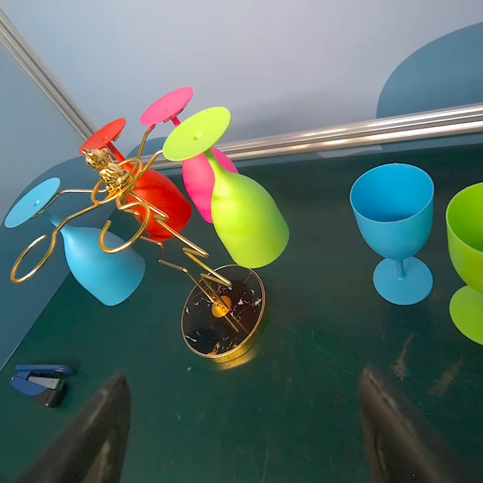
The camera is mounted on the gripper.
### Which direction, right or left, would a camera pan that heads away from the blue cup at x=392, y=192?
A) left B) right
A

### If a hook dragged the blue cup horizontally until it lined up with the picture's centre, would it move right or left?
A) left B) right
A

